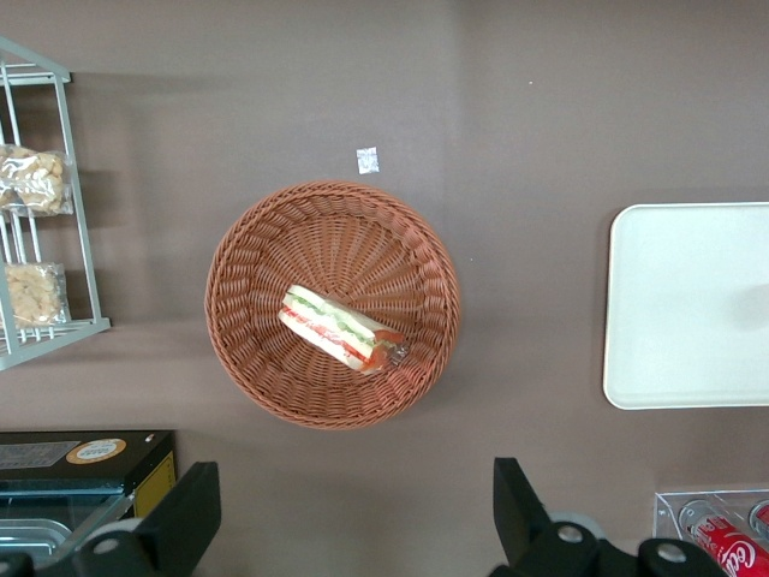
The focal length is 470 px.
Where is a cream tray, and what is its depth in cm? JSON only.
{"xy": [685, 302], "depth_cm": 59.1}
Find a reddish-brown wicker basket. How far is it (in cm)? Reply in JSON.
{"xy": [242, 266], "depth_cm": 55.7}
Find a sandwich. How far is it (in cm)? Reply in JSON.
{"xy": [339, 328], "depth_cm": 50.0}
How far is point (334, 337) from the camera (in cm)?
50.0
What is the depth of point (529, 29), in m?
0.546
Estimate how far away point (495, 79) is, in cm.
55.4
